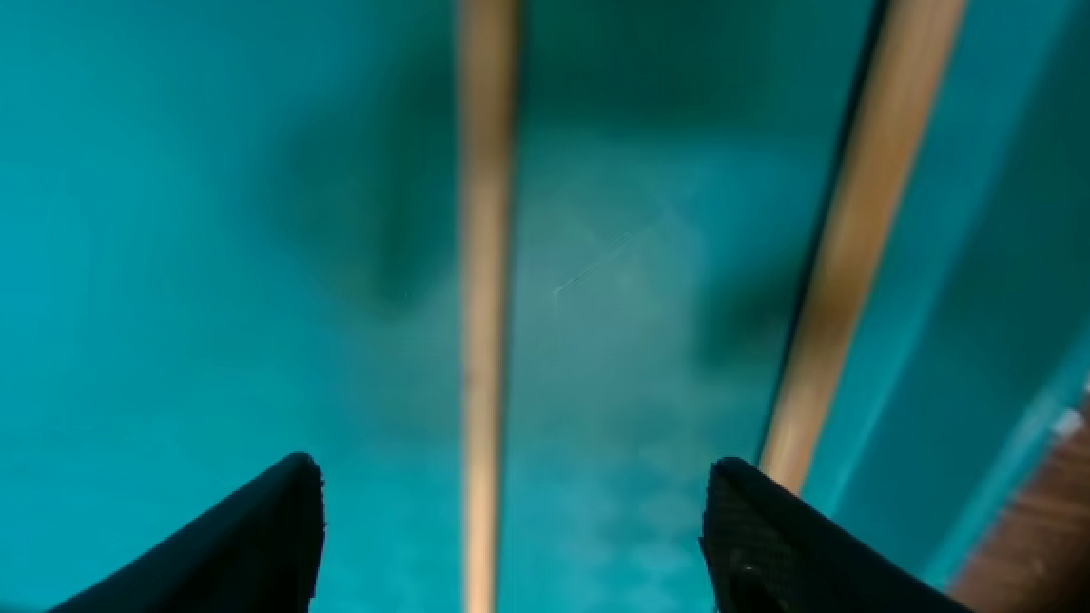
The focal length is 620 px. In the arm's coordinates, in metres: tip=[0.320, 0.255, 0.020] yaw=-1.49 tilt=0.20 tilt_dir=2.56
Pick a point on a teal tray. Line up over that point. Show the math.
Teal tray: at (139, 214)
Spot straight below the gripper: (528, 383)
Error right in the picture: about -0.069 m
Error up in the picture: about 0.030 m
Picture right, in the arm's axes = (cos(yaw), sin(yaw)) = (cos(-1.49), sin(-1.49)) = (0.081, -0.997)
Picture up, in the arm's axes = (-sin(yaw), cos(yaw)) = (0.997, 0.081)
Move = error right * picture right + error up * picture up = -0.069 * (0.081, -0.997) + 0.030 * (0.997, 0.081) = (0.024, 0.071) m
New position = tip + move = (0.320, 0.255) + (0.024, 0.071) = (0.344, 0.326) m
Length of the move = sqrt(0.024^2 + 0.071^2) = 0.075 m
Lined up to begin with (within 0.02 m)? 0.075 >= 0.02, so no
